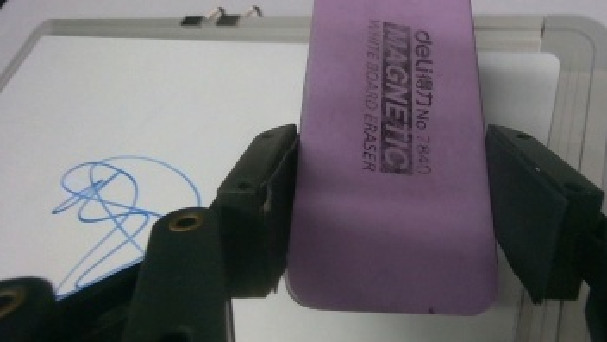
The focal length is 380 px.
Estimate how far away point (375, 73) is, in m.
0.100
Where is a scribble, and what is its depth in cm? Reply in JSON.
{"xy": [107, 202], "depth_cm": 20.8}
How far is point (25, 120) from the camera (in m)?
0.285
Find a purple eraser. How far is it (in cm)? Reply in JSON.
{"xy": [392, 251], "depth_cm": 8.5}
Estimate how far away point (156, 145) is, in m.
0.212
